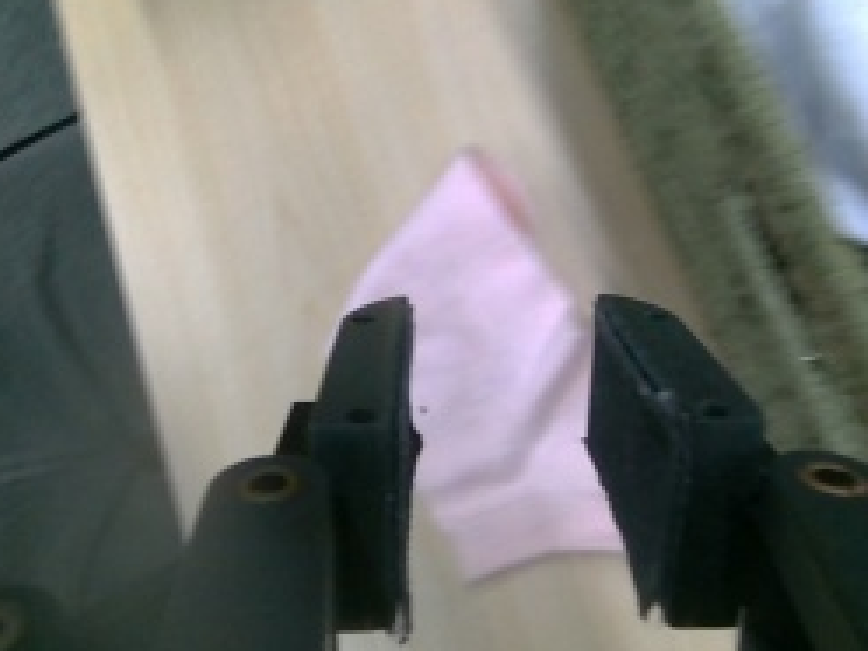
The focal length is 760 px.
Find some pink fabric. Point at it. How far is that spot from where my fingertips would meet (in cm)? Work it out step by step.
Where the fingertips would meet: pixel (495, 372), depth ≈ 11.2 cm
Pink fabric: pixel (502, 358), depth ≈ 25.7 cm
Forward = object depth - fingertip depth = 25.7 - 11.2 = 14.5 cm
Right of the fingertips ≈ 1.4 cm
Down from the fingertips ≈ 0.6 cm
Distance = sqrt(forward^2 + right^2 + down^2) = sqrt(14.5^2 + 1.4^2 + 0.6^2) = 14.6 cm
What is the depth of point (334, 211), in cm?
28.1
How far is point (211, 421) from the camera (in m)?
0.28
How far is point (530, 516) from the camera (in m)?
0.25
